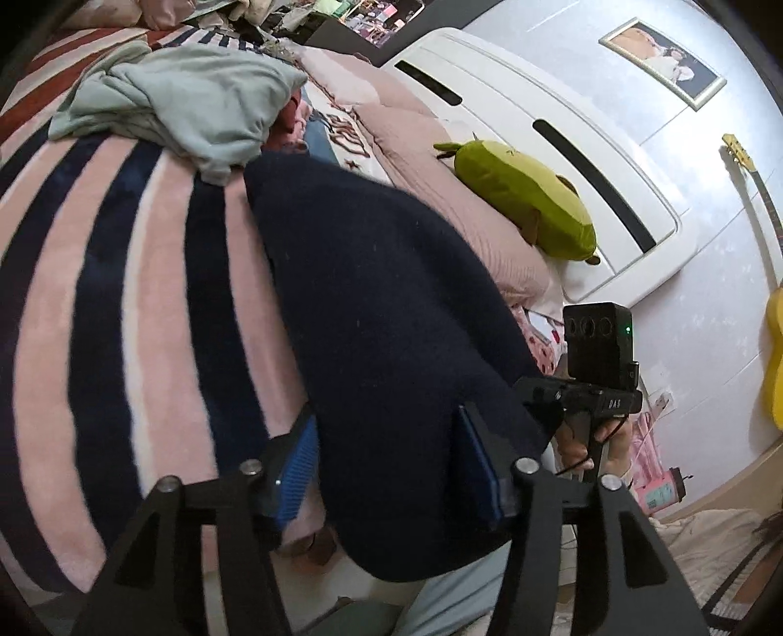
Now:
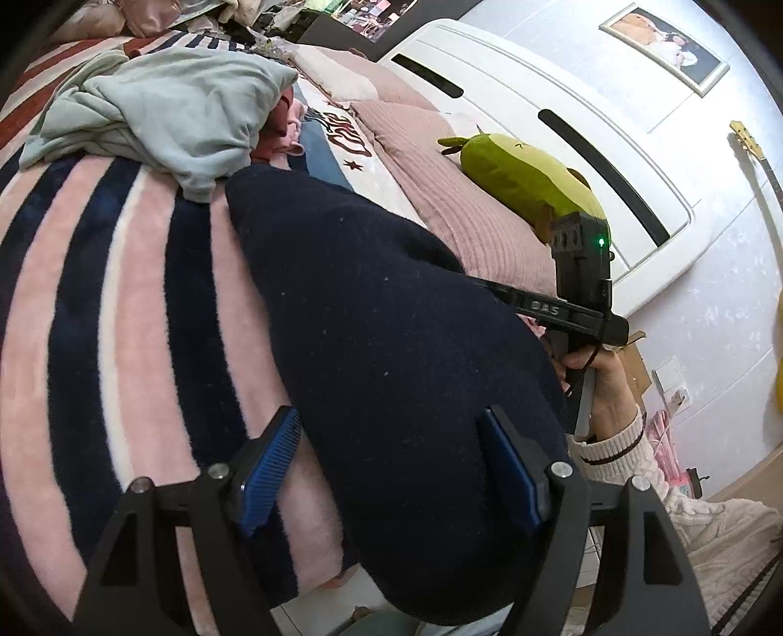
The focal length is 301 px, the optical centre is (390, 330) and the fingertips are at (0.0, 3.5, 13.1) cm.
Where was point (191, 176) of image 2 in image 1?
[210, 161]
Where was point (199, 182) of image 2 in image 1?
[217, 167]
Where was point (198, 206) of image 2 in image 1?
[215, 188]
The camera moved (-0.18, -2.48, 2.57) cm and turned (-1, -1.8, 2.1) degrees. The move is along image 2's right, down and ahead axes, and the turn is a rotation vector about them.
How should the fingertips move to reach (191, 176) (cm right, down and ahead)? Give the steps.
Match in image 1: (210, 161)
Lens distortion: noticeable, but triangulation still works here
With the camera's turn undone = (210, 161) rotated by (1, 1.8, -2.1) degrees = (215, 164)
Parallax in x = 215 - 191 = 24 px
Pixels from centre = 215 - 390 = -175 px
Depth = (focal length · move right - pixels from centre · move ahead) / parallax = (301 · (-0.18) - (-175) · 2.57) / 24 = (-54.18 - (-449.75)) / 24 = 395.57 / 24 = 16.5 cm
Right of the camera ≈ -14.8 cm
Down from the camera ≈ -11.5 cm
From the fingertips = (right, down, depth) - fingertips = (-14.8, -11.5, 16.5) - (0.0, 3.5, 13.1) = (-14.8, -15.0, 3.4) cm
Is that point where the fingertips would close? no
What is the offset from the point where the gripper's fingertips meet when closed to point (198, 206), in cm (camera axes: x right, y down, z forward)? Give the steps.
Match in image 1: (215, 188)
Lens distortion: too large to triangulate
Depth by eye ≈ 18.1 cm
Right of the camera ≈ -14.7 cm
Down from the camera ≈ -9.5 cm
From the fingertips = (right, down, depth) - fingertips = (-14.7, -9.5, 18.1) - (0.0, 3.5, 13.1) = (-14.7, -13.0, 5.0) cm
Is that point where the fingertips would close? no
